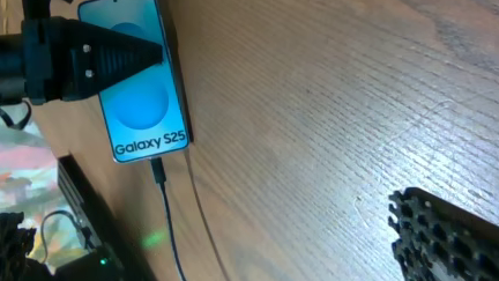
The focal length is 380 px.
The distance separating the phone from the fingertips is two hundred forty millimetres.
